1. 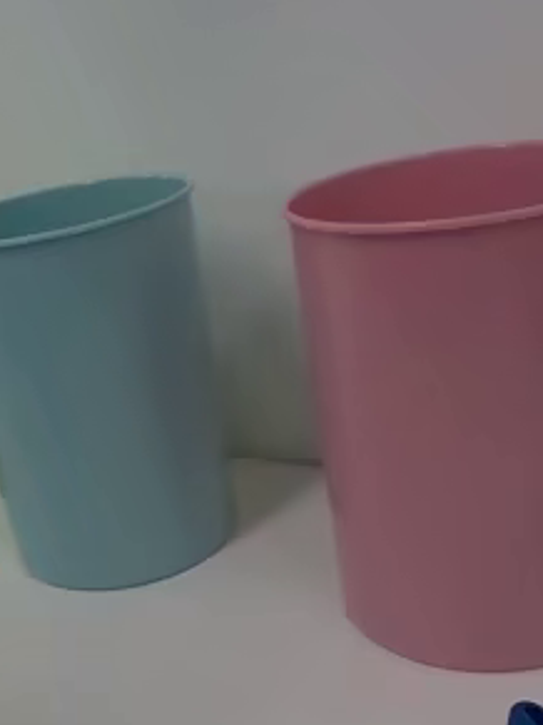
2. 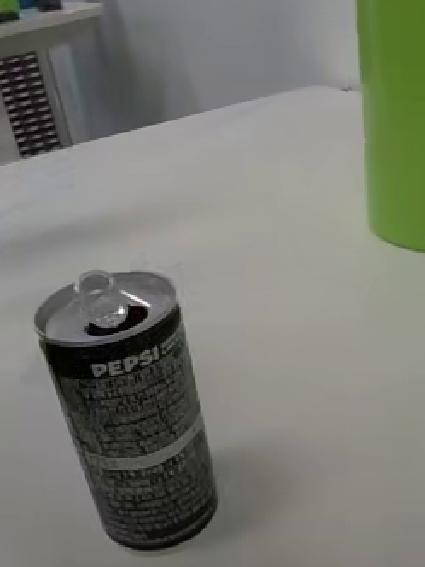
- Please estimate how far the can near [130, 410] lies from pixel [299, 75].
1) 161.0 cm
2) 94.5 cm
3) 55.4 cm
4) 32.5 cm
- 2
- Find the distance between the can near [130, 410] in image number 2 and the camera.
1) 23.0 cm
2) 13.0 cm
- 1
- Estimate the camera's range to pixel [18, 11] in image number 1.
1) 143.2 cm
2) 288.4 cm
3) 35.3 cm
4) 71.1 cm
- 4
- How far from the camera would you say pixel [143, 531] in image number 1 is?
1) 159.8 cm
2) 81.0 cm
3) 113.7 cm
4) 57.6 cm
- 4
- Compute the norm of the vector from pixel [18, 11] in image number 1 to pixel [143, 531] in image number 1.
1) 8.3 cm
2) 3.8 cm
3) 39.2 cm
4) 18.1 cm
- 3
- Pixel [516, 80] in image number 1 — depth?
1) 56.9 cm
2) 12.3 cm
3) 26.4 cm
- 1
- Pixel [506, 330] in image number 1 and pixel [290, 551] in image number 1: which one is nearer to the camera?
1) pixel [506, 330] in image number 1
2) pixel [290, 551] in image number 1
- 1
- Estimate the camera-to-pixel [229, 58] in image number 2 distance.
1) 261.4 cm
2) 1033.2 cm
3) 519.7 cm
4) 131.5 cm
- 4
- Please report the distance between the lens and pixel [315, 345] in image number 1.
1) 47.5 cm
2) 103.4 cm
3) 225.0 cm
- 1
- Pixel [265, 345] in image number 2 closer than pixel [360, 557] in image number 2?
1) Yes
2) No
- 2
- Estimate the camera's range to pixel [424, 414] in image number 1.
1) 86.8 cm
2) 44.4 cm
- 2
